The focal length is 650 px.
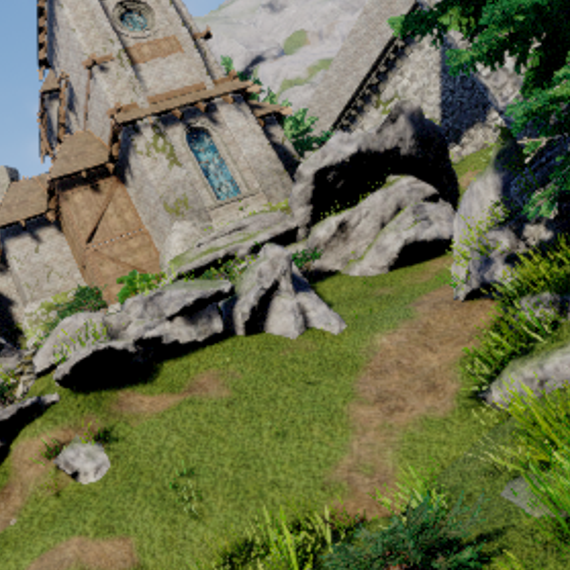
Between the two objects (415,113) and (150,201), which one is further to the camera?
(150,201)

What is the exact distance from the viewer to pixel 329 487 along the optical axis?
11.8 meters

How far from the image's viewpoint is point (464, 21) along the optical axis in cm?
1018

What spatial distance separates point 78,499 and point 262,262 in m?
8.29

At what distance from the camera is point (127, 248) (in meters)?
28.8

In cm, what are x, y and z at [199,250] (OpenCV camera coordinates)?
(-346, -139, 2521)

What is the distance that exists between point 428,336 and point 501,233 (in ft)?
9.21

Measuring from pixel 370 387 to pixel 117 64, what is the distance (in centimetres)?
2100

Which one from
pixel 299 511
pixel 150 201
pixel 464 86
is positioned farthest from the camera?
pixel 464 86

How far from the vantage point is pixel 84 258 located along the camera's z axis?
28.7 meters

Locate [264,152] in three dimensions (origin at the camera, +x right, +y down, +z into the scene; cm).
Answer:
(-107, -598, 2921)

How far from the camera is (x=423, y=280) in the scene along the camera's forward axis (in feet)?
68.1

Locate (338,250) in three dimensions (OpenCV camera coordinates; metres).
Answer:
(1.69, -1.26, 23.44)

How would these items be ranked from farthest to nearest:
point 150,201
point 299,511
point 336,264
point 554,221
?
point 150,201 → point 336,264 → point 554,221 → point 299,511

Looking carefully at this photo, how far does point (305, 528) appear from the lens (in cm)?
1067

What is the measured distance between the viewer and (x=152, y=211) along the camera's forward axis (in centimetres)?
2836

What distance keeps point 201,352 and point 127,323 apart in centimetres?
208

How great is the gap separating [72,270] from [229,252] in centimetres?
1021

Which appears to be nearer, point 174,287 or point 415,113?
point 174,287

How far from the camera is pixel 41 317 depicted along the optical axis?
2872 cm

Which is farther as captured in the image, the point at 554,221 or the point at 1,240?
the point at 1,240

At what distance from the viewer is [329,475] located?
12.1 metres

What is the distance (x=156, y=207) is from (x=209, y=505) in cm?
1797
